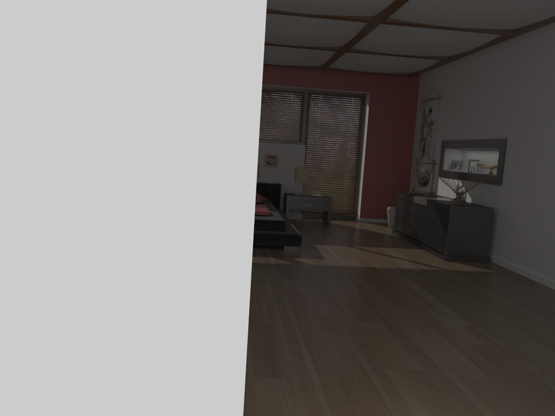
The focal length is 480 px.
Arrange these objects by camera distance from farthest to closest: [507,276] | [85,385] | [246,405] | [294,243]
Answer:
[294,243] → [507,276] → [246,405] → [85,385]

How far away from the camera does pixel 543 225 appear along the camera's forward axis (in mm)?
4551

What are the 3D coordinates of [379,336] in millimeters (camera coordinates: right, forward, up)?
(627, 2948, -786)

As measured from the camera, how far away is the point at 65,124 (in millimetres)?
1241

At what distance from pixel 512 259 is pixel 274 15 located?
11.4ft

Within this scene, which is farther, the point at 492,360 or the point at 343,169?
the point at 343,169

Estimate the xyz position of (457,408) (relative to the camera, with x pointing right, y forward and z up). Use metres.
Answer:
(0.80, 2.15, -0.89)

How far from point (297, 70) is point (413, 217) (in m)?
3.00

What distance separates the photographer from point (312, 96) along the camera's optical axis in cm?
781

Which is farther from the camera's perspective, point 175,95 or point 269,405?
point 269,405

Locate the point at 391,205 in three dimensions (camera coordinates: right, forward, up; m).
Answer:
(1.78, 7.49, 0.05)

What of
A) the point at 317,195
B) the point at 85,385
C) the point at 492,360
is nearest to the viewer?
the point at 85,385

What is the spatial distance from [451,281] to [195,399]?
11.6 feet

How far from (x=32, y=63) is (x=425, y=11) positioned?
3.68 meters

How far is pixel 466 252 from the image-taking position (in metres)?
5.33

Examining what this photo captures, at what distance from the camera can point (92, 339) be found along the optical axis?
132 cm

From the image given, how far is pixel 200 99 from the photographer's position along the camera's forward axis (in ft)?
4.15

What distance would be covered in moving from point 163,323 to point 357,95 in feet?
23.2

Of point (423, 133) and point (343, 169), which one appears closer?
point (423, 133)

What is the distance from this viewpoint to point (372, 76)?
25.2 ft

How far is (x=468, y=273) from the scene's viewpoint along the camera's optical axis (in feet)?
15.6

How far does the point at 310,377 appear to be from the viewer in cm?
235

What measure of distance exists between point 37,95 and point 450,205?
478 centimetres
